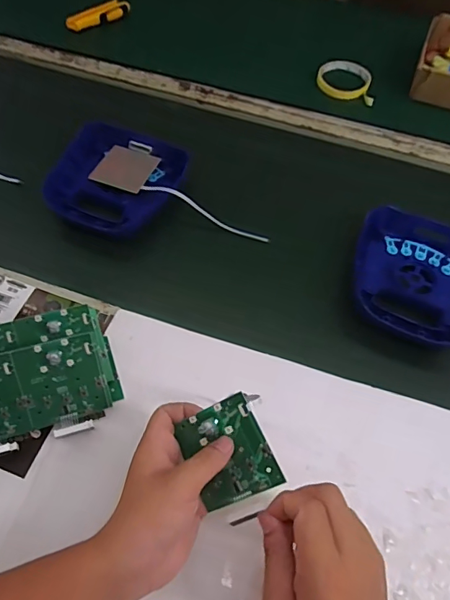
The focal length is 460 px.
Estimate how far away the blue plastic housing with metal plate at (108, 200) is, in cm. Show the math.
Edges: (55, 164), (169, 201)
True span: about 16.3 cm
Span in the image = sqrt((169 - 55)^2 + (201 - 164)^2) = 120 px
Distance = focal length * true span / span in the image = 460 * 16.3 / 120 = 62.5 cm
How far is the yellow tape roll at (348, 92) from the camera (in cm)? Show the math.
Edges: (316, 73), (370, 85)
True span: about 9.3 cm
Span in the image = sqrt((370 - 316)^2 + (85 - 73)^2) = 55 px
Distance = focal length * true span / span in the image = 460 * 9.3 / 55 = 77.8 cm
